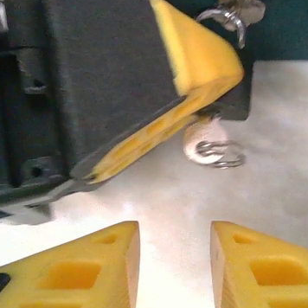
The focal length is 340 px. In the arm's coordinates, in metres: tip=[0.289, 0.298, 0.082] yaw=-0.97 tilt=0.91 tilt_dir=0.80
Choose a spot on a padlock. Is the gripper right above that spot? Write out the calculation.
Padlock: at (240, 100)
Where the gripper would land: (213, 249)
Error right in the image ≈ 0.020 m
Error up in the image ≈ 0.049 m
Image right, in the arm's axes = (cos(yaw), sin(yaw)) = (cos(-0.97), sin(-0.97)) = (0.565, -0.825)
Image up, in the arm's axes = (-sin(yaw), cos(yaw)) = (0.825, 0.565)
Move = error right × image right + error up × image up = 0.020 × (0.565, -0.825) + 0.049 × (0.825, 0.565) = (0.052, 0.011) m
Goal = tip + move = (0.289, 0.298) + (0.052, 0.011) = (0.341, 0.309) m
Distance to move = √(0.052² + 0.011²) = 0.053 m
Lined up (within 0.02 m)? 0.053 ≥ 0.02, so no
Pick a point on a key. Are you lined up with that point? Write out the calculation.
Key: at (201, 140)
Where the gripper would land: (213, 249)
Error right in the image ≈ 0.005 m, after correcting for the viewing angle (in raw pixels, the point is left of the landing spot)
Error up in the image ≈ 0.035 m
Image right, in the arm's axes = (cos(yaw), sin(yaw)) = (cos(-0.97), sin(-0.97)) = (0.565, -0.825)
Image up, in the arm's axes = (-sin(yaw), cos(yaw)) = (0.825, 0.565)
Move = error right × image right + error up × image up = 0.005 × (0.565, -0.825) + 0.035 × (0.825, 0.565) = (0.032, 0.016) m
Goal = tip + move = (0.289, 0.298) + (0.032, 0.016) = (0.321, 0.314) m
Distance to move = √(0.032² + 0.016²) = 0.036 m
Lined up (within 0.02 m)? 0.036 ≥ 0.02, so no
